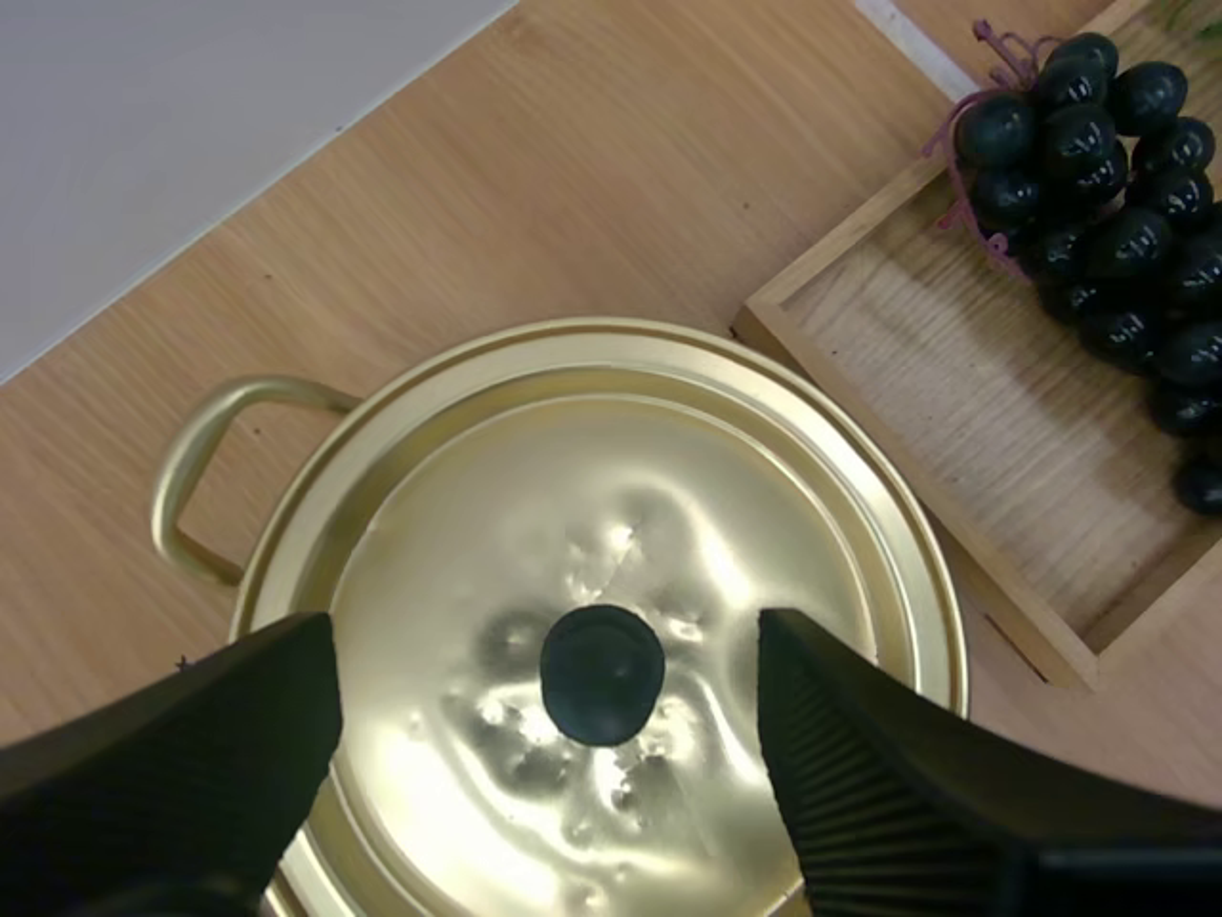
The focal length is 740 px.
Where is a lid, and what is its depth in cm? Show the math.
Position in the image: (566, 488)
Endpoints: (237, 618), (957, 618)
Size in the image = 957 - 237 = 720 px
Real size ≈ 16.7 cm
Depth = focal length · real size / size in the image = 740 · 16.7 / 720 = 17.2 cm
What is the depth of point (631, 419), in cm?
18.2
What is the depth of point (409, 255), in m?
0.262
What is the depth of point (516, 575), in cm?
17.3
